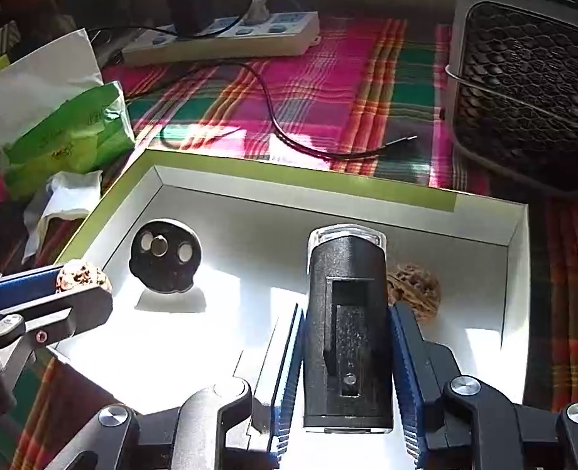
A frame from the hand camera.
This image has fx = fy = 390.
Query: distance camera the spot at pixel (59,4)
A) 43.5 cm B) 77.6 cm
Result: A)
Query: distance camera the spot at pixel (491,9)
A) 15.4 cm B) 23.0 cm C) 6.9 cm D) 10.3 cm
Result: A)
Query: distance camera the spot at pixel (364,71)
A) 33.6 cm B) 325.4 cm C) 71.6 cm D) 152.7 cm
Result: A)
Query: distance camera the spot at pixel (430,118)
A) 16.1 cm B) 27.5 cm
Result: B)
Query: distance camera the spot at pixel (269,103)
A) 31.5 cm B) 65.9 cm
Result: A)
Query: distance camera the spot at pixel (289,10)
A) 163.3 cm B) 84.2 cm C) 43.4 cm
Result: C)
